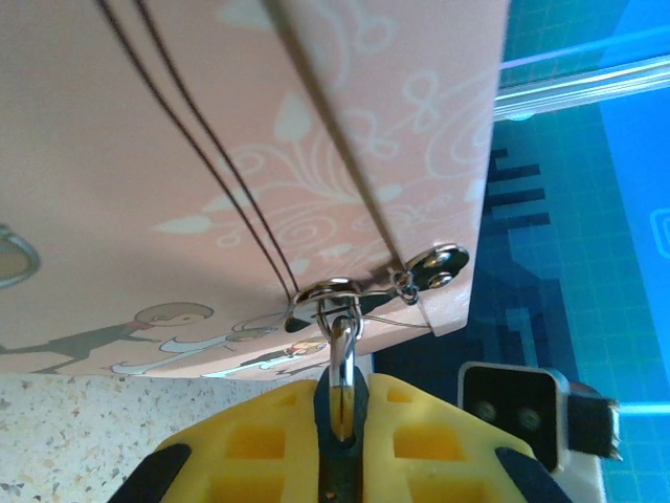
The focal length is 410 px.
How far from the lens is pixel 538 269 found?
643mm

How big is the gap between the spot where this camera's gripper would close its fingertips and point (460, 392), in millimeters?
115

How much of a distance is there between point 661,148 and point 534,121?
191 mm

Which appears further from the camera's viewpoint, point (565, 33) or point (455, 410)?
point (565, 33)

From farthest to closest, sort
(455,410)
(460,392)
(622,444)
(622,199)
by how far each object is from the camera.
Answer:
(622,199), (622,444), (460,392), (455,410)

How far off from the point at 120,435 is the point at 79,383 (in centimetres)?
2.8

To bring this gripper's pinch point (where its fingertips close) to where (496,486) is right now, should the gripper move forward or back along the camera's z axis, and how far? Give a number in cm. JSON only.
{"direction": "back", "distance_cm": 4.0}

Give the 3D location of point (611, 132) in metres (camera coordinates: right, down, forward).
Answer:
(0.452, -0.193, 0.658)

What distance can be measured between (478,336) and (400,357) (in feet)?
0.424

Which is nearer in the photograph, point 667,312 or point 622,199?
point 667,312

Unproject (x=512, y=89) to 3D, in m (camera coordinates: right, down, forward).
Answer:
(0.300, -0.272, 0.683)

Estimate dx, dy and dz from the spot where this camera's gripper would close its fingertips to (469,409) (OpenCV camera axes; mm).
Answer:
(60, 37, 91)

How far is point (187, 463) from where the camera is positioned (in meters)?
0.058

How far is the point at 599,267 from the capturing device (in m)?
0.619

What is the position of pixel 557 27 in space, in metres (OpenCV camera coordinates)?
(0.313, -0.313, 0.566)

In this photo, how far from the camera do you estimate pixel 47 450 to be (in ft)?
0.397

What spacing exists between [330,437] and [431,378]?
625mm

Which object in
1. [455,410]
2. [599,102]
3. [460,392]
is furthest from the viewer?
[599,102]

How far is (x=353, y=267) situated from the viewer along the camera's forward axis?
65 mm

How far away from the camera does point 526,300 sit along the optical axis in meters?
0.638

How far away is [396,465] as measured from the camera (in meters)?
0.058

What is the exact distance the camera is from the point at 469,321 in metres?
0.653

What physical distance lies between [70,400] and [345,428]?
10.8 centimetres

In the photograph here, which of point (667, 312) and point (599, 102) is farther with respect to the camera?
point (599, 102)

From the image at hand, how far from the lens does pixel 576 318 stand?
0.613m

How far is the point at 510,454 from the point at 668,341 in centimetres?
68.8

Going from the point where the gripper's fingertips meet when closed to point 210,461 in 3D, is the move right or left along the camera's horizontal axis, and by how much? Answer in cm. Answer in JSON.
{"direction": "left", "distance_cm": 1.9}
